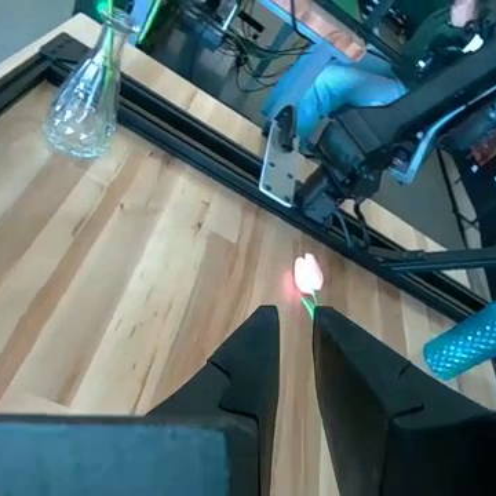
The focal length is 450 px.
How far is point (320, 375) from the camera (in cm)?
9.2
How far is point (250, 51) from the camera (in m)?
2.640
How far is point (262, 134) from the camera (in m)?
0.704
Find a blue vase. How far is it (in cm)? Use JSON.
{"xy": [484, 336], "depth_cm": 53.8}
